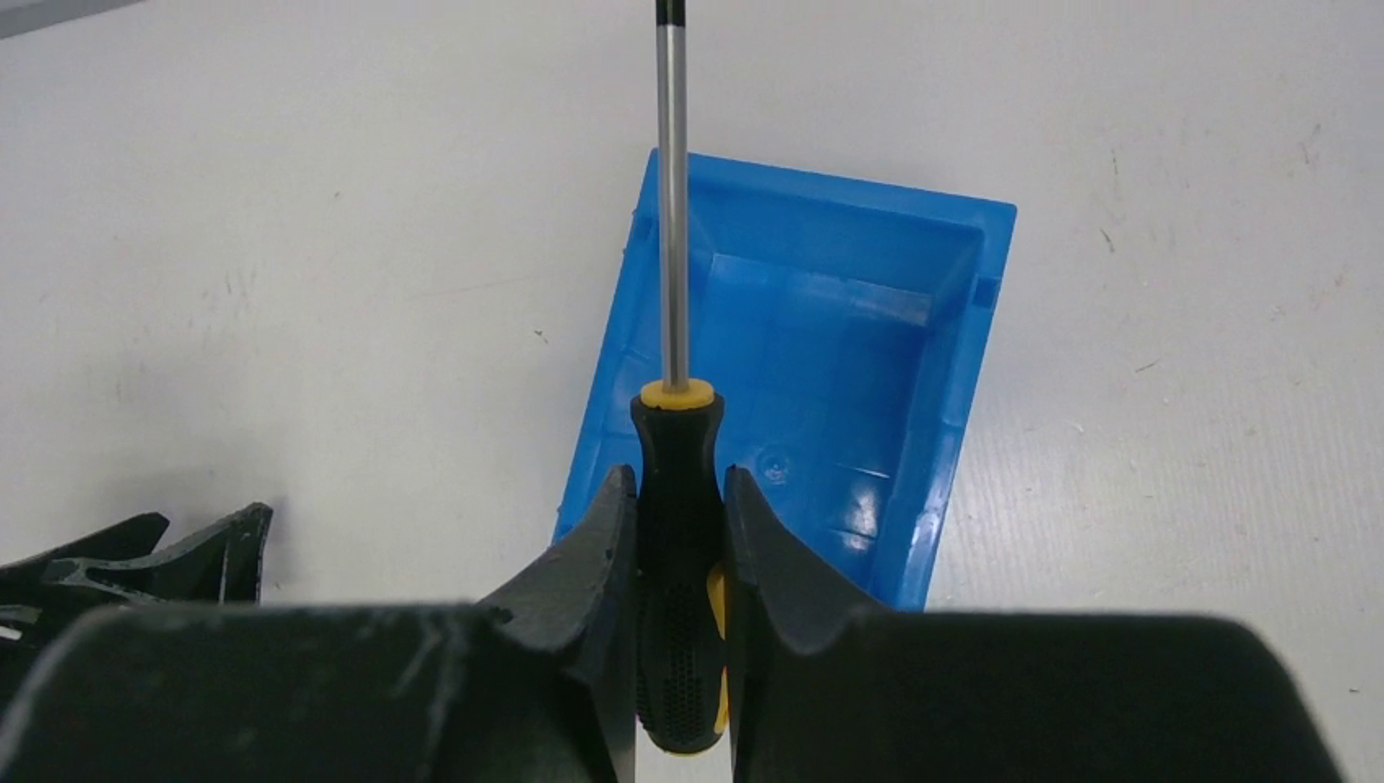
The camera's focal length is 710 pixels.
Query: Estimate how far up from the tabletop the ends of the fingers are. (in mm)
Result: 247 mm
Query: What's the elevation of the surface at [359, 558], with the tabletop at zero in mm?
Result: 0 mm
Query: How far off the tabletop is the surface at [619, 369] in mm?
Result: 109 mm
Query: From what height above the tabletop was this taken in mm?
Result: 394 mm
